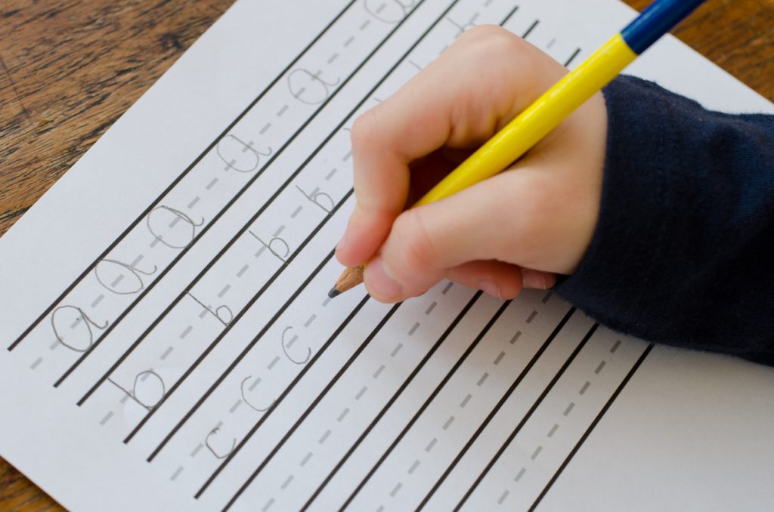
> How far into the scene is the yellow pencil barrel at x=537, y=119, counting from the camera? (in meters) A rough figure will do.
~0.25 meters
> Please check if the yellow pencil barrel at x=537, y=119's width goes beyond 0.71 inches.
No
